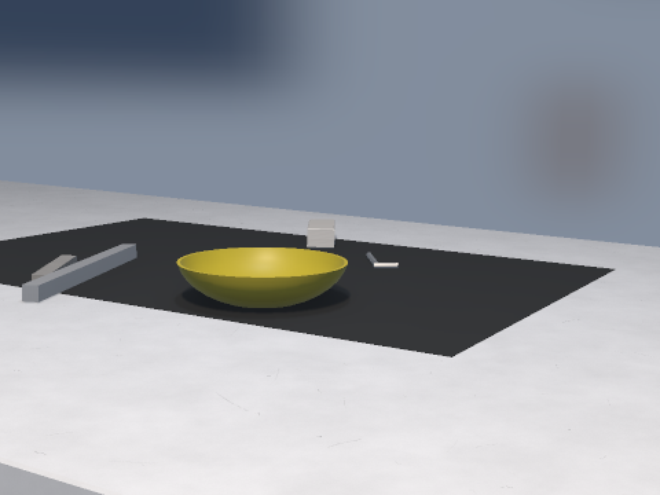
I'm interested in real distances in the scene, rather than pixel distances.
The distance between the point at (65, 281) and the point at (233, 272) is 0.16 meters.
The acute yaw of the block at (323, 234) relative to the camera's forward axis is 1°.
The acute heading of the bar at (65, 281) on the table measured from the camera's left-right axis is 79°.
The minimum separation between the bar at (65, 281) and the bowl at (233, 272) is 0.11 meters.
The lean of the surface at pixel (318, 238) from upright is 0°.
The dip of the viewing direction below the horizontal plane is 9°.
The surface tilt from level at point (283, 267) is 46°.
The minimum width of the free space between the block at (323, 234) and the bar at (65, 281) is 0.20 meters.
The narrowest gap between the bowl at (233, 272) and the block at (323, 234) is 0.22 meters.
